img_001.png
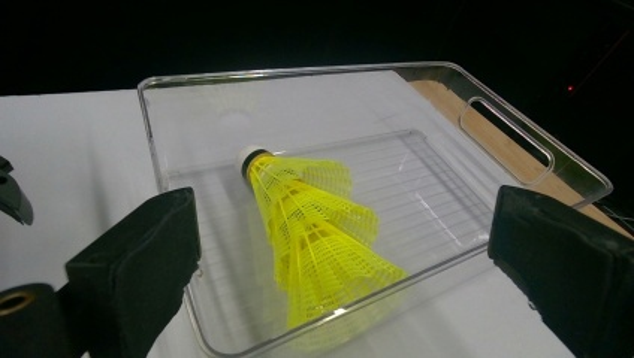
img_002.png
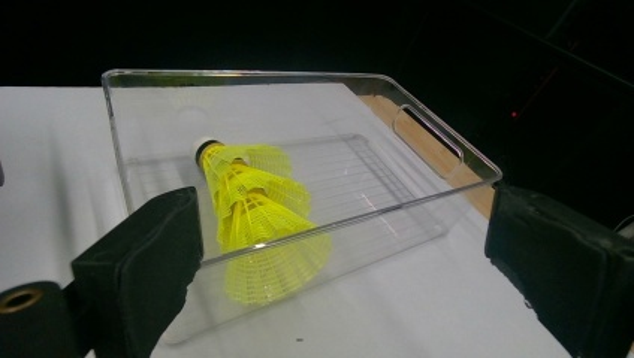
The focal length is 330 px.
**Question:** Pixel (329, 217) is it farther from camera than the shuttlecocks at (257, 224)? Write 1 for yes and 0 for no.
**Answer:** 1

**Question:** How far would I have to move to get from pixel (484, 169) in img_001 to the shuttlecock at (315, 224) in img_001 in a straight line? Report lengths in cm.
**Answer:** Estimated: 23.3 cm.

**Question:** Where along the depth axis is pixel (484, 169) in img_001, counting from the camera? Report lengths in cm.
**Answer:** It's roughly 32.3 cm from the lens.

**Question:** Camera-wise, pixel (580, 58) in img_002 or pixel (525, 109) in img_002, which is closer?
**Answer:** Pixel (580, 58) in img_002 is in front.

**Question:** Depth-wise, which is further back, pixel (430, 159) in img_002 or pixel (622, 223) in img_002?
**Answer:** I think pixel (622, 223) in img_002.

